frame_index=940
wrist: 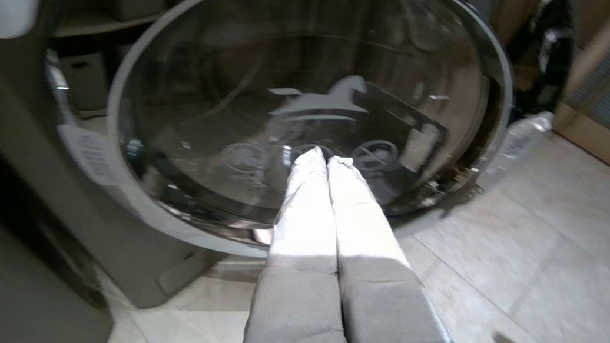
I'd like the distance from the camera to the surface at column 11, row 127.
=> 14.6 inches.
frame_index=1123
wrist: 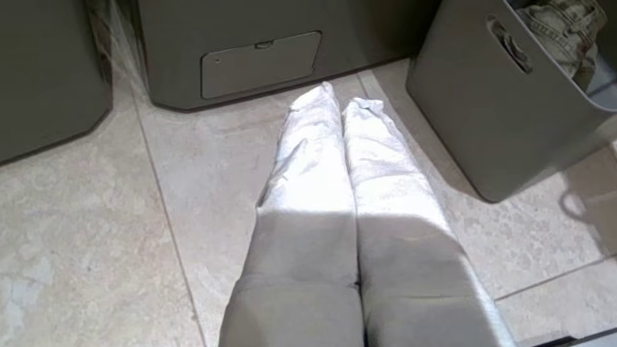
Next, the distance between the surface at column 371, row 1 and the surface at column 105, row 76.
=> 14.3 inches.
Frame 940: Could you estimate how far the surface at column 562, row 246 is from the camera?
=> 42.5 inches.
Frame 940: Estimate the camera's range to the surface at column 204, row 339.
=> 33.0 inches.
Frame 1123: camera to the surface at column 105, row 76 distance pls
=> 31.5 inches.
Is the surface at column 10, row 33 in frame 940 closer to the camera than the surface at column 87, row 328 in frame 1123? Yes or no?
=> Yes.
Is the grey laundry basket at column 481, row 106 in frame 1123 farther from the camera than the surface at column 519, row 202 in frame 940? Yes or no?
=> No.
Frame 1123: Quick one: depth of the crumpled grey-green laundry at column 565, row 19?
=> 32.6 inches.
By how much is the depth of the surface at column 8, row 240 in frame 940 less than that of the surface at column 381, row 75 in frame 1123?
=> 18.3 inches.
